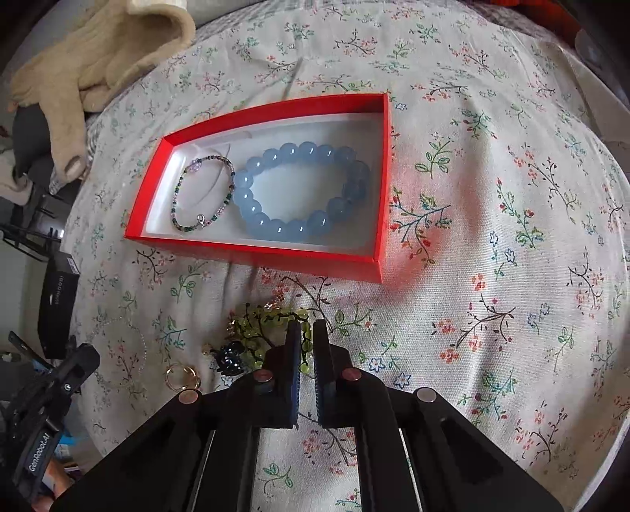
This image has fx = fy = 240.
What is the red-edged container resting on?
It is resting on a white cloth with a floral pattern.

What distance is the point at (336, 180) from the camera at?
11 centimetres

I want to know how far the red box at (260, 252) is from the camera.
10 centimetres

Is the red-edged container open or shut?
It is open.

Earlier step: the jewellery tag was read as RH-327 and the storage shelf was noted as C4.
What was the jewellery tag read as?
The jewellery tag was read as RH-327.

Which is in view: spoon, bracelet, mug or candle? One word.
Bracelet

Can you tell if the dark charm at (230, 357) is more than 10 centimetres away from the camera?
yep

